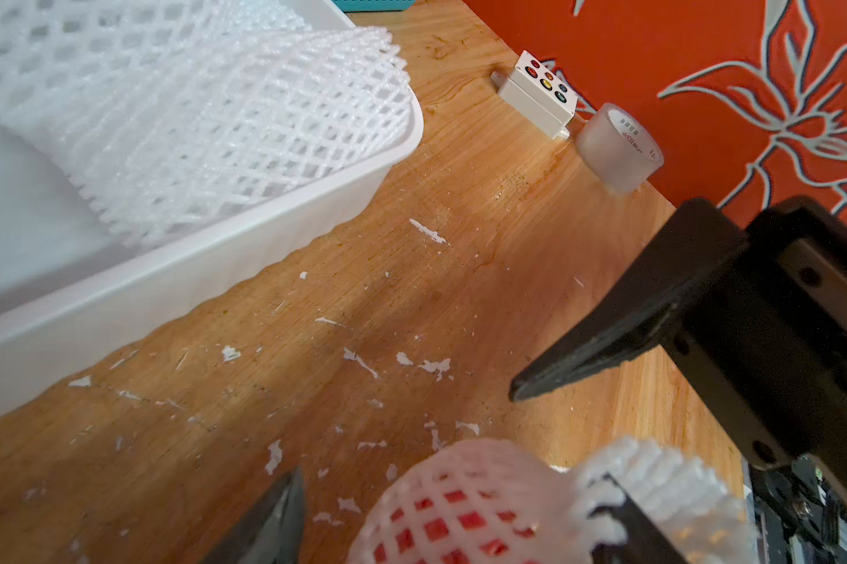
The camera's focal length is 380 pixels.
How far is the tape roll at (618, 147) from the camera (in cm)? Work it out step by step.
Actual size ≈ 9.0 cm
Edge pixels: (589, 122), (648, 177)
Apparent size = √((648 - 589)² + (177 - 122)²) = 81 px
Depth = focal length · actual size / apparent size = 380 · 9.0 / 81 = 42.2 cm
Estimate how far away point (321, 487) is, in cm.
15.4
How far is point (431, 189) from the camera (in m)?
0.28
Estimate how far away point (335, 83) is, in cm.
16.0
